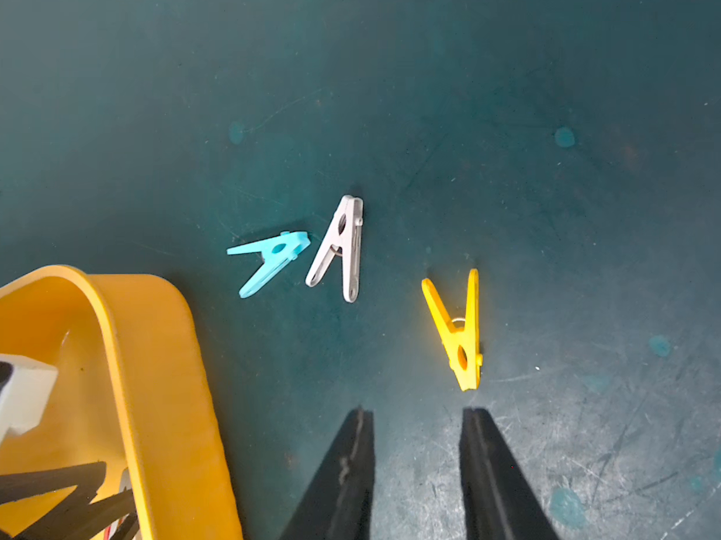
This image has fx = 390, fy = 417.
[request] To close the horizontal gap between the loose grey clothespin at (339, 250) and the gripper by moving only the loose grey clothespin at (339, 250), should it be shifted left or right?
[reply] Right.
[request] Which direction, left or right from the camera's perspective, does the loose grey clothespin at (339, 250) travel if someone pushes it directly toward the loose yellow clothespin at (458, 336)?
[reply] Right.
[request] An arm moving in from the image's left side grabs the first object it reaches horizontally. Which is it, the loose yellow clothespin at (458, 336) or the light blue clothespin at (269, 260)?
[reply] The light blue clothespin.
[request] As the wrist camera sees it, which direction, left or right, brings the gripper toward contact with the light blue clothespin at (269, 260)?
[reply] Left.
